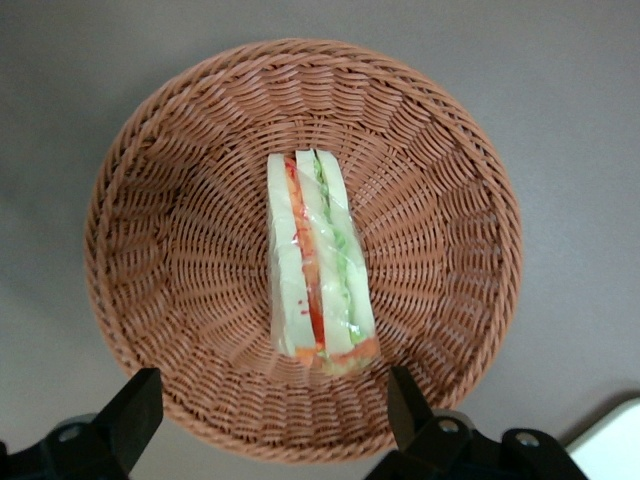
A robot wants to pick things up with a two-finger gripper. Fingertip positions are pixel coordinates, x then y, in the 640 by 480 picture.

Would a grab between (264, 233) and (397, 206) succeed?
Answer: No

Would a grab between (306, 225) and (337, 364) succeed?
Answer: No

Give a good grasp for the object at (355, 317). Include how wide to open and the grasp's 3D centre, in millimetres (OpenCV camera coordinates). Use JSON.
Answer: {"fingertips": [[266, 299], [386, 282]], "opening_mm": 65, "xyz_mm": [2, 25, 209]}

